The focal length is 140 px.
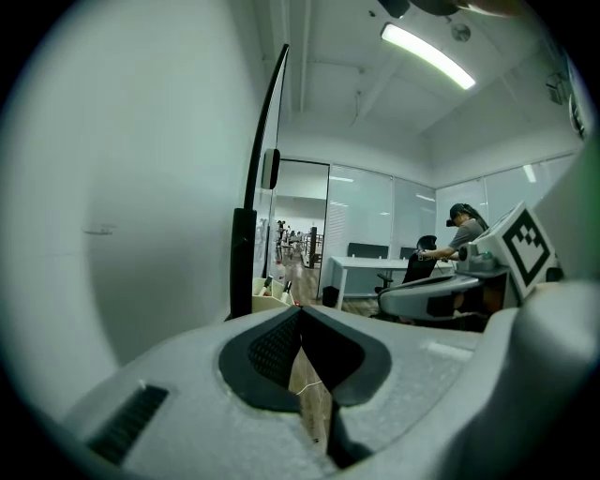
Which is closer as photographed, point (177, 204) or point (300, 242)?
point (177, 204)

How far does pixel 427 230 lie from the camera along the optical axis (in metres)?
2.391

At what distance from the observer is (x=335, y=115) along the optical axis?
2253 mm

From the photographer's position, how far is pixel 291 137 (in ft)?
7.451

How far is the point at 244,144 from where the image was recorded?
138.4cm

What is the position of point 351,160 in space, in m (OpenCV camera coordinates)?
(0.913, -1.421, 2.307)

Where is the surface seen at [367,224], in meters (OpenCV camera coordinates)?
(1.186, -0.251, 2.357)

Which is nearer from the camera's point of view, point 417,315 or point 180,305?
point 417,315

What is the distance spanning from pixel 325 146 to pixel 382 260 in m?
2.278

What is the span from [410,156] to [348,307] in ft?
10.743

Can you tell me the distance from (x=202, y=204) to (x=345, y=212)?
81.90 inches

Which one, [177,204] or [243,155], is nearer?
[177,204]

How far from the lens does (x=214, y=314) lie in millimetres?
1132

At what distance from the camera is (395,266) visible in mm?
1950

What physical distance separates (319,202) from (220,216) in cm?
206.1

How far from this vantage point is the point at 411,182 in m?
2.343

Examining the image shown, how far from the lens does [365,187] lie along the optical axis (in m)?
2.334
